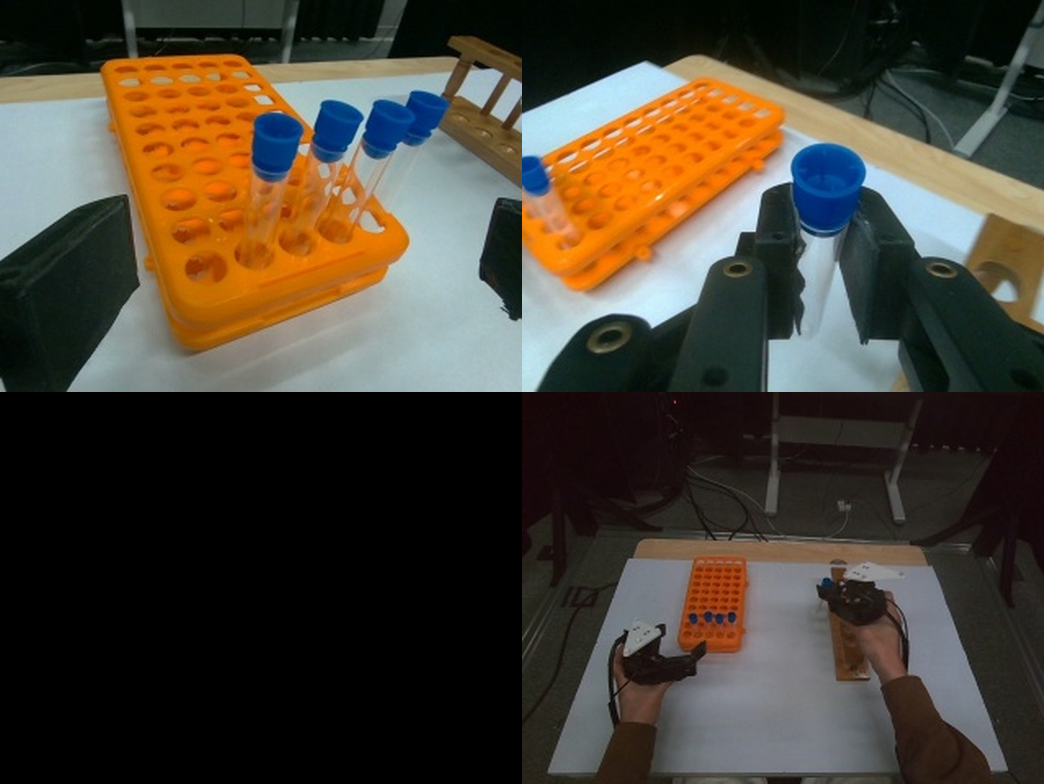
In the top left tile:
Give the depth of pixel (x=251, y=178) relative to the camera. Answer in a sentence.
In camera coordinates, pixel (x=251, y=178) has a depth of 12.6 centimeters.
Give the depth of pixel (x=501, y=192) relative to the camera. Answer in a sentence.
In camera coordinates, pixel (x=501, y=192) has a depth of 30.6 centimeters.
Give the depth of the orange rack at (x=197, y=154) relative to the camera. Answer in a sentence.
In camera coordinates, the orange rack at (x=197, y=154) has a depth of 21.2 centimeters.
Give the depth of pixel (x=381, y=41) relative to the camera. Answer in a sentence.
In camera coordinates, pixel (x=381, y=41) has a depth of 261.4 centimeters.
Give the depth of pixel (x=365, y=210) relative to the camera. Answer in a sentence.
In camera coordinates, pixel (x=365, y=210) has a depth of 18.0 centimeters.
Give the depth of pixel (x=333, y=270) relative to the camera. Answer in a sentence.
In camera coordinates, pixel (x=333, y=270) has a depth of 16.3 centimeters.
